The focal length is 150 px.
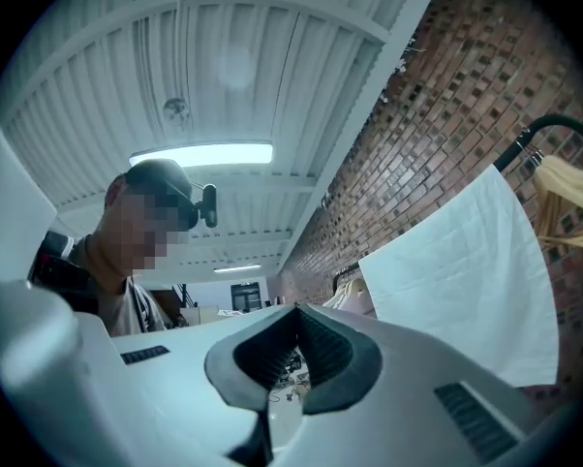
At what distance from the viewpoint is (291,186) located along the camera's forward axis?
5.767ft

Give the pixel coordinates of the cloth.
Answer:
[468, 273]

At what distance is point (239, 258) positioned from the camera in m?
4.004

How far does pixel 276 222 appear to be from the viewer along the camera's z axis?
277.6 cm

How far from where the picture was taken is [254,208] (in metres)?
2.285

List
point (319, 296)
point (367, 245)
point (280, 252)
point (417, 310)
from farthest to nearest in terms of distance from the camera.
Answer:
point (280, 252), point (319, 296), point (367, 245), point (417, 310)

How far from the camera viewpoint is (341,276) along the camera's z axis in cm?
71.1

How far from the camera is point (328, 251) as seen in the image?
1585 mm

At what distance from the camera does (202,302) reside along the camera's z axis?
17.248 feet

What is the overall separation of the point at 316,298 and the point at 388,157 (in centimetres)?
189.4

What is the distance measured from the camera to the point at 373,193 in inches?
36.18

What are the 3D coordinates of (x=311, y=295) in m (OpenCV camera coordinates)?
(0.305, 0.956, 2.156)

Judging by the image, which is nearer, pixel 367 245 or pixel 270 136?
pixel 367 245

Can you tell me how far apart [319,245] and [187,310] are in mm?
6730

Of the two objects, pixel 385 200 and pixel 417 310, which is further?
pixel 385 200

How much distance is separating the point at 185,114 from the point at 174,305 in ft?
24.002

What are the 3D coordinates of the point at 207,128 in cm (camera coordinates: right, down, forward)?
(-77.8, -96.4, 106.6)

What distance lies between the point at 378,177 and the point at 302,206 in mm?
1662
